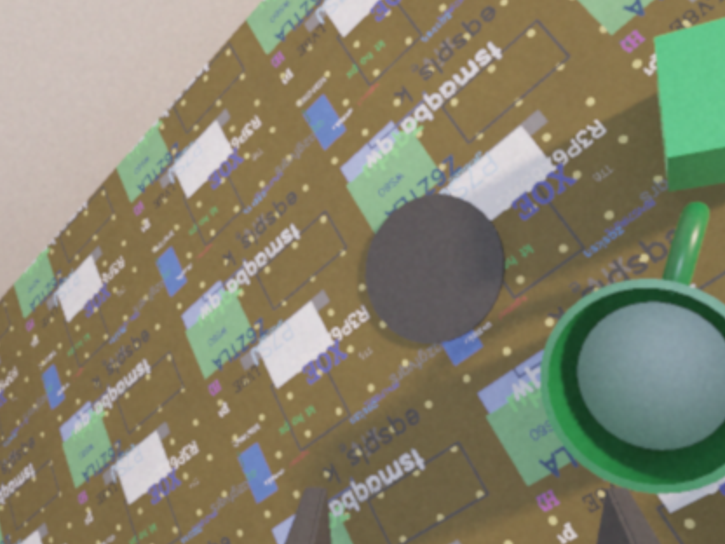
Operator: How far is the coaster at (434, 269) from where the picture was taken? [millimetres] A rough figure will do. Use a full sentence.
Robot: The coaster at (434, 269) appears at a camera distance of 303 mm.
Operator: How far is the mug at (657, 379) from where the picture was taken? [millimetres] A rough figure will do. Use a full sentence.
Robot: The mug at (657, 379) appears at a camera distance of 234 mm.
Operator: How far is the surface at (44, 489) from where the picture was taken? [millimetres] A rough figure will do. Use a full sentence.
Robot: The surface at (44, 489) appears at a camera distance of 478 mm.
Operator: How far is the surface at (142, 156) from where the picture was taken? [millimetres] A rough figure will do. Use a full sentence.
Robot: The surface at (142, 156) appears at a camera distance of 465 mm.
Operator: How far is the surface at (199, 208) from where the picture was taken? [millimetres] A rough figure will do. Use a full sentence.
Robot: The surface at (199, 208) appears at a camera distance of 420 mm.
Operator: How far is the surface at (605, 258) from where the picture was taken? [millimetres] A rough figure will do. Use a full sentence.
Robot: The surface at (605, 258) appears at a camera distance of 257 mm.
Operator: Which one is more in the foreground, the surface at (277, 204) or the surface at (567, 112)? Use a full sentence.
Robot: Of the surface at (567, 112) and the surface at (277, 204), the one nearer the lens is the surface at (567, 112).
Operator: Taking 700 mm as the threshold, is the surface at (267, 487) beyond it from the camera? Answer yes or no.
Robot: No.
